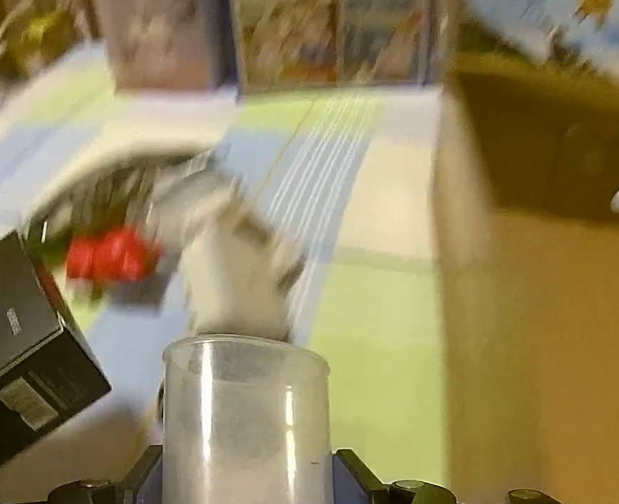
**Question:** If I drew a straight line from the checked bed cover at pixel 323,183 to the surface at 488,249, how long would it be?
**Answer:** About 269 mm

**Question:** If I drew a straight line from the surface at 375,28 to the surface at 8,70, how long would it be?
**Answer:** About 989 mm

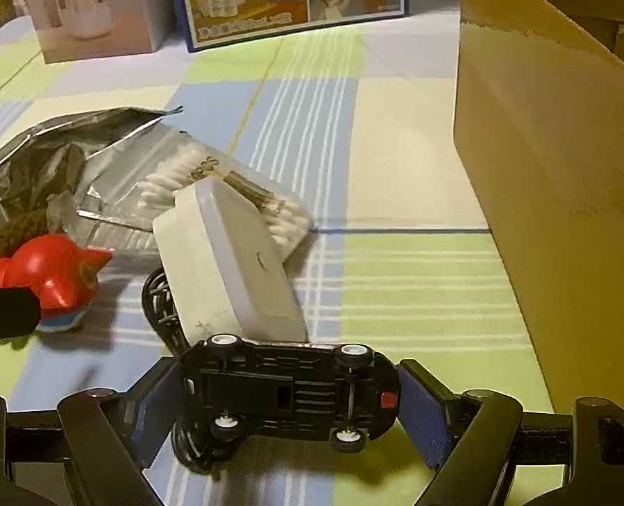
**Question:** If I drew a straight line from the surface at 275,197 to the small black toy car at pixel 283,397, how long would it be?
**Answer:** About 137 mm

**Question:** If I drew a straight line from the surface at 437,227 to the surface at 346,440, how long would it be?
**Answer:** About 160 mm

